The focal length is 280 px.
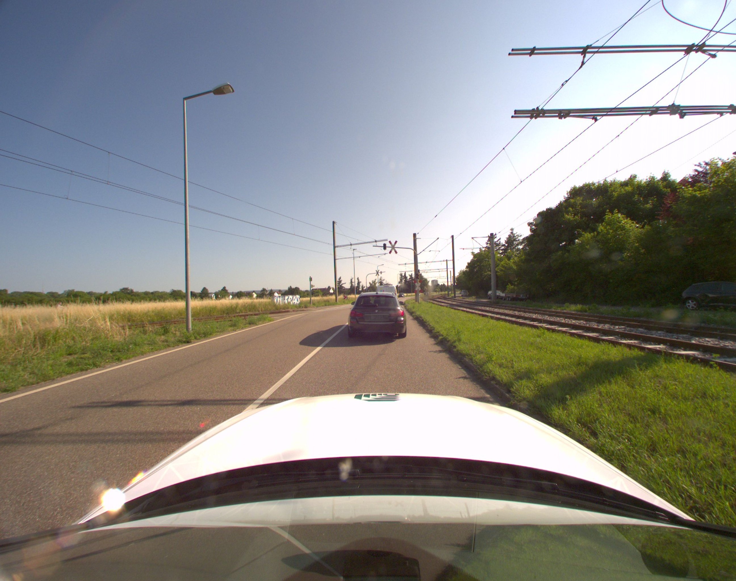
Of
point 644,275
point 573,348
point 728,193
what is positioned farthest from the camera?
point 644,275

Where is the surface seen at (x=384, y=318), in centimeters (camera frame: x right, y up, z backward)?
(33, -85, -806)

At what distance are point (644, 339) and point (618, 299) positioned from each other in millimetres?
17460

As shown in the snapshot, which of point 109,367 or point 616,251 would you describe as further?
point 616,251

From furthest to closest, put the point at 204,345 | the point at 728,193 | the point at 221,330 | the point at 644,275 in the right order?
the point at 644,275 > the point at 728,193 > the point at 221,330 > the point at 204,345

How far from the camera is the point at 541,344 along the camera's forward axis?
5322 millimetres

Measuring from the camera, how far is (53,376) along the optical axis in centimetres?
498

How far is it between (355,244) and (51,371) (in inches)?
1204

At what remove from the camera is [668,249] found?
1803 cm

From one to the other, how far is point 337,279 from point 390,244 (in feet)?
39.7

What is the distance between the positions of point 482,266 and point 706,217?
42527 millimetres

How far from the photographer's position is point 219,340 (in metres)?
8.62

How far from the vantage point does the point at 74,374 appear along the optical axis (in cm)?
523

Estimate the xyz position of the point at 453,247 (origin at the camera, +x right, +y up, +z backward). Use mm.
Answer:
(16043, 8198, -55117)

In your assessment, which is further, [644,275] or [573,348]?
[644,275]

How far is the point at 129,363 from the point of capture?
19.5 feet

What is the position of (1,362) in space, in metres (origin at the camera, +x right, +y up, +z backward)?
(-7.17, -1.41, -5.31)

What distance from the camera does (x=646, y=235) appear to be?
18.7 m

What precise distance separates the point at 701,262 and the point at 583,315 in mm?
8979

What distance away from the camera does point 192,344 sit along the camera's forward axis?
316 inches

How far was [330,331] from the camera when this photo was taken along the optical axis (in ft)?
33.8

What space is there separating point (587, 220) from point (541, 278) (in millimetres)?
6884

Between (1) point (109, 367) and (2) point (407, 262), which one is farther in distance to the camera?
(2) point (407, 262)
